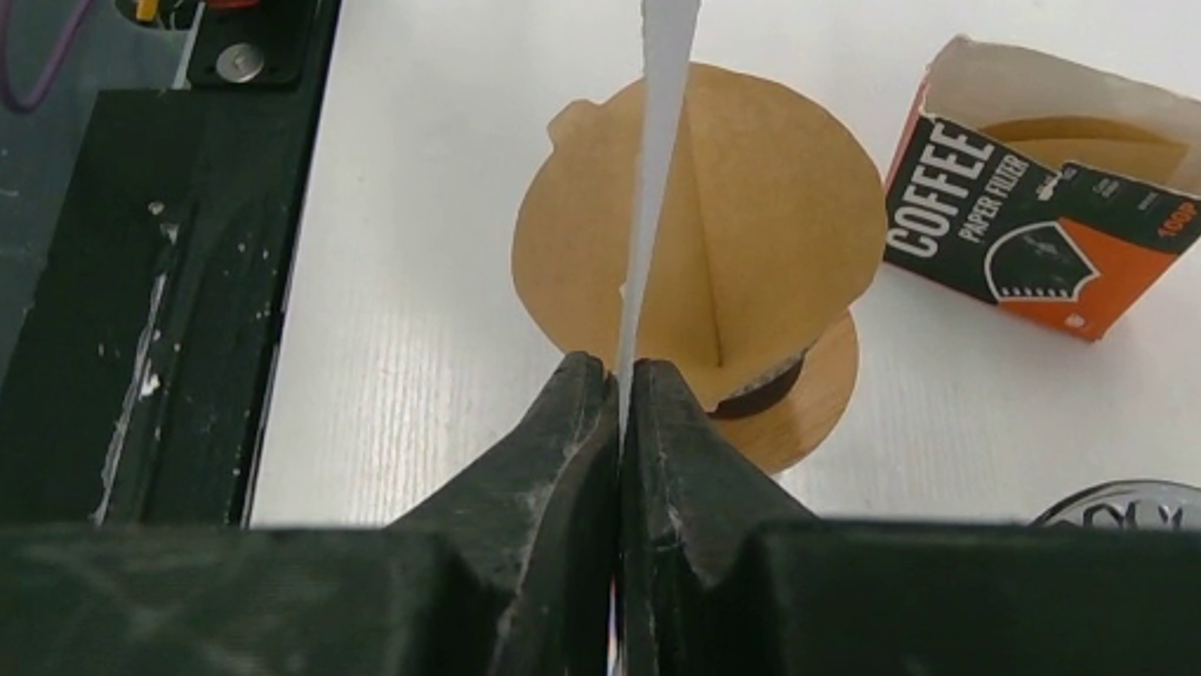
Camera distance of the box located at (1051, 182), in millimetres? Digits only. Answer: 402
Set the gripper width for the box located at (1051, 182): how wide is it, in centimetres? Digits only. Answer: 13.3
